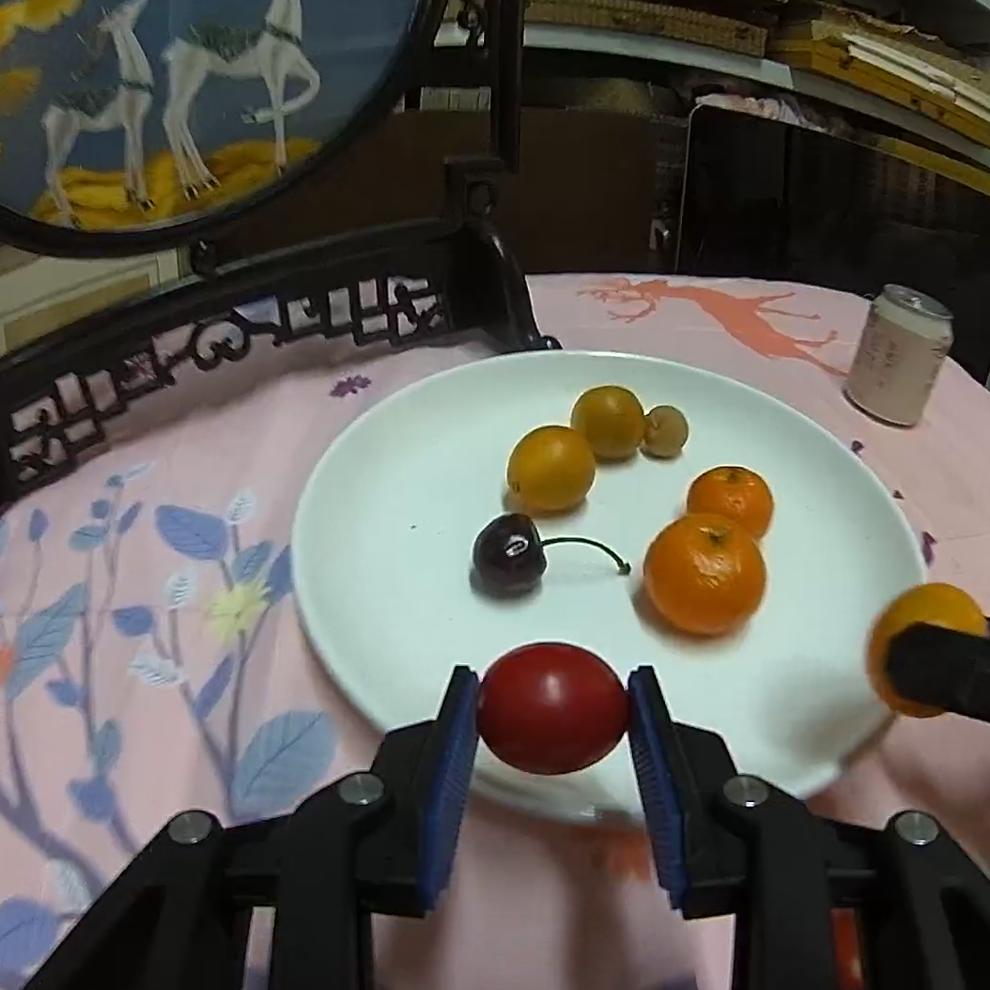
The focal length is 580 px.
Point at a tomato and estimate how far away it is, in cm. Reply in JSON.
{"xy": [553, 711], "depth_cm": 10.7}
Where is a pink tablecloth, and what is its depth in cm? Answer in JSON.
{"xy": [100, 652], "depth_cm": 18.0}
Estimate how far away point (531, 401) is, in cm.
30.0
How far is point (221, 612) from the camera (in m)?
0.20
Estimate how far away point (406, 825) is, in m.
0.07
